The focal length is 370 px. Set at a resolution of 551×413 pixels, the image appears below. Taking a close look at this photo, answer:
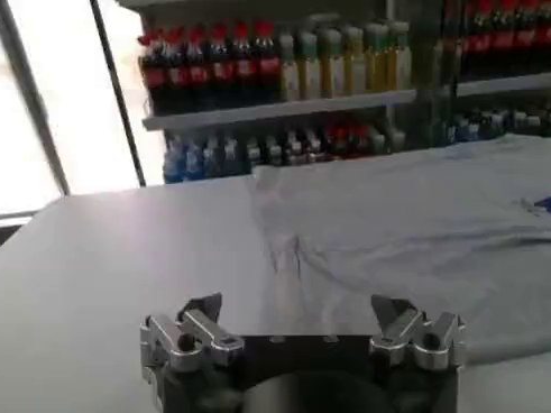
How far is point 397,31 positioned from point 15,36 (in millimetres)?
1594

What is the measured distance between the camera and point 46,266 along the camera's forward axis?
0.343 metres

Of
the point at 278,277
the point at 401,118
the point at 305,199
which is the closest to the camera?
the point at 278,277

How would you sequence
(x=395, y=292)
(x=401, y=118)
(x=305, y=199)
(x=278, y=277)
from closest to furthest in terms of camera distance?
1. (x=395, y=292)
2. (x=278, y=277)
3. (x=305, y=199)
4. (x=401, y=118)

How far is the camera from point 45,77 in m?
1.716

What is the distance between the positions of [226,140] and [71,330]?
45.24 inches

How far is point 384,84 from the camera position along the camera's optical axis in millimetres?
1210

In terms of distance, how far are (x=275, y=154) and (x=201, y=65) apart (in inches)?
14.40

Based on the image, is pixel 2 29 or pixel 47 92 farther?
pixel 47 92

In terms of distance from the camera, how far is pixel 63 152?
6.134ft

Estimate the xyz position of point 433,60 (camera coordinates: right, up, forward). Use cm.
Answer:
(47.1, 43.6, 110.3)

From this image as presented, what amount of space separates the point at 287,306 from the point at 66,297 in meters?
0.182

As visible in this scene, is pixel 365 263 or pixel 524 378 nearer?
pixel 524 378

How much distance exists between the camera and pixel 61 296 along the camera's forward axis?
302 mm

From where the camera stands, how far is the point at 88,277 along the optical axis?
322mm

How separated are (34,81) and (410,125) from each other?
5.453 feet

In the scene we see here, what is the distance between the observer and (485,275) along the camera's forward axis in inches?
10.93

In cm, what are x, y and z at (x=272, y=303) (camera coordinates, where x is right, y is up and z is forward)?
(-0.2, -7.2, 27.2)

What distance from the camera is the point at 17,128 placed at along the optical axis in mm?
1820

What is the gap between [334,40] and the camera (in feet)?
3.790

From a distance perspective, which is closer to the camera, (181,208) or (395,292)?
(395,292)

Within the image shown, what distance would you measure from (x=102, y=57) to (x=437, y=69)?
4.692 ft

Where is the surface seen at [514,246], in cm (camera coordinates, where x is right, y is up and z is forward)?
(20.0, -3.3, 30.8)
